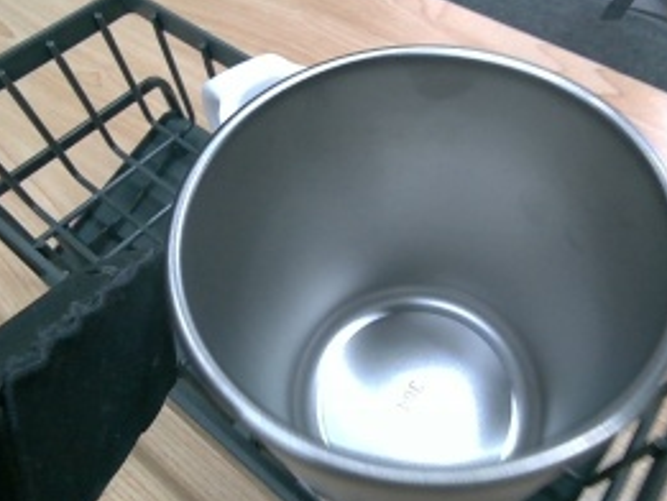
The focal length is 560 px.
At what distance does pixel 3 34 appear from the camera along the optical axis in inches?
14.86

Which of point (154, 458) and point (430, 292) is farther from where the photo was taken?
point (154, 458)

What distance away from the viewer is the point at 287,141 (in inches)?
4.65

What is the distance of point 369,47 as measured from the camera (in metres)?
0.34

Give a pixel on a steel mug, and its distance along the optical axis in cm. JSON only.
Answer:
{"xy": [433, 279], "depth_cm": 14.1}

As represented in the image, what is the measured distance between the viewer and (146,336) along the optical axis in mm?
84

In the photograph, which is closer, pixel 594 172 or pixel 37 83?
pixel 594 172

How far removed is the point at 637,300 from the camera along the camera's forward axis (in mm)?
96

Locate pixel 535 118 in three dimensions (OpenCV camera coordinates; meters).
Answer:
(0.043, -0.028, 0.112)

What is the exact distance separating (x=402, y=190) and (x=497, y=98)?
0.03 m

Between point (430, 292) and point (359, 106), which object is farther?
point (430, 292)

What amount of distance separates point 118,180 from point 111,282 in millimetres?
186

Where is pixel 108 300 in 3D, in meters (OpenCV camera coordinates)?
(-0.028, 0.006, 0.074)

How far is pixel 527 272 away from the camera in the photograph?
0.13 m

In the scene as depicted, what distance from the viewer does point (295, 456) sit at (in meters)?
0.07

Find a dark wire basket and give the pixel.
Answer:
(21,116)

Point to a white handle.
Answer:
(241, 83)

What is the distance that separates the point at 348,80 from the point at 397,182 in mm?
28

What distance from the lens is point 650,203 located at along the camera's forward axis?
3.66 inches

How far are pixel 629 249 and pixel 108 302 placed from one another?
88 mm
